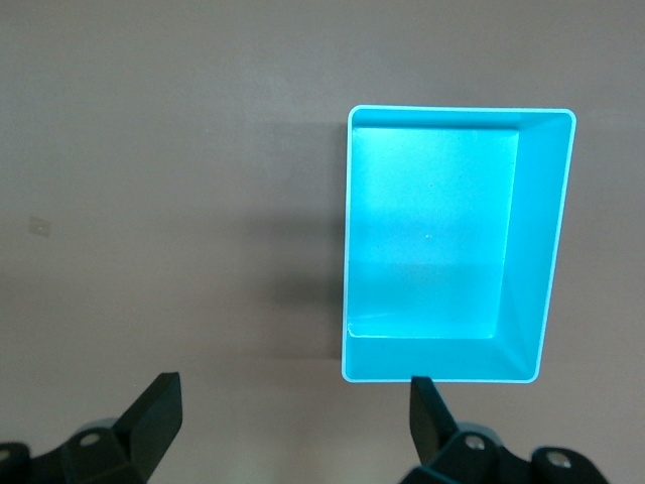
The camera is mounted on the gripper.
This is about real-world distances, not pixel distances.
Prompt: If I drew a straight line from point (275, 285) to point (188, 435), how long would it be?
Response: 28.5 cm.

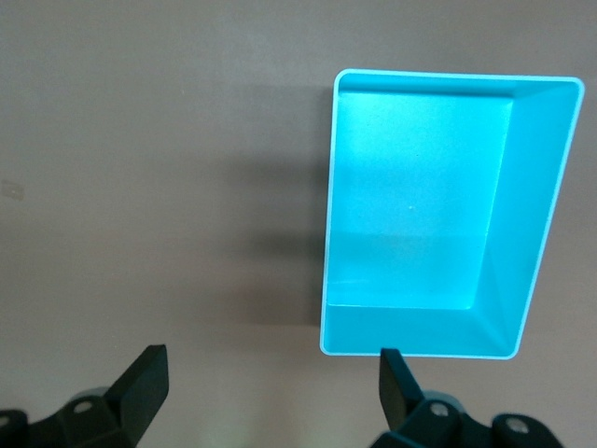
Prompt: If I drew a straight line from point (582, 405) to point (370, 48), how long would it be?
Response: 64.8 cm.

